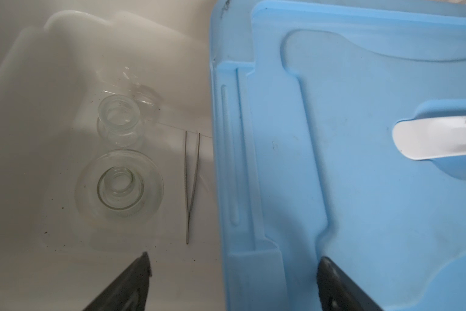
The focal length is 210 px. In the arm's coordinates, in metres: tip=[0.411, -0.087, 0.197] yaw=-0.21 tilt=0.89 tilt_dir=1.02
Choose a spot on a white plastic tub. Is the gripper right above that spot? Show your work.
White plastic tub: at (43, 33)
Spot straight below the gripper: (231, 271)
Error right in the picture ≈ -0.135 m
Error up in the picture ≈ 0.160 m
Picture right, in the arm's axes = (cos(yaw), sin(yaw)) = (cos(-0.21), sin(-0.21)) = (0.978, -0.208)
Picture up, in the arm's axes = (-sin(yaw), cos(yaw)) = (0.208, 0.978)
Move = error right · picture right + error up · picture up = -0.135 · (0.978, -0.208) + 0.160 · (0.208, 0.978) = (-0.099, 0.185) m
New position = tip + move = (0.411, -0.087) + (-0.099, 0.185) = (0.312, 0.098) m
Length of the move = √((-0.099)² + 0.185²) = 0.210 m
Lined up (within 0.02 m)? 0.210 ≥ 0.02, so no
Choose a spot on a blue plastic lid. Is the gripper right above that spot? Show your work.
Blue plastic lid: at (332, 64)
Spot straight below the gripper: (231, 271)
Error right in the picture ≈ 0.063 m
Error up in the picture ≈ 0.114 m
Picture right, in the arm's axes = (cos(yaw), sin(yaw)) = (cos(-0.21), sin(-0.21)) = (0.978, -0.208)
Picture up, in the arm's axes = (-sin(yaw), cos(yaw)) = (0.208, 0.978)
Move = error right · picture right + error up · picture up = 0.063 · (0.978, -0.208) + 0.114 · (0.208, 0.978) = (0.085, 0.098) m
New position = tip + move = (0.411, -0.087) + (0.085, 0.098) = (0.496, 0.011) m
Length of the move = √(0.085² + 0.098²) = 0.130 m
Lined up (within 0.02 m)? 0.130 ≥ 0.02, so no
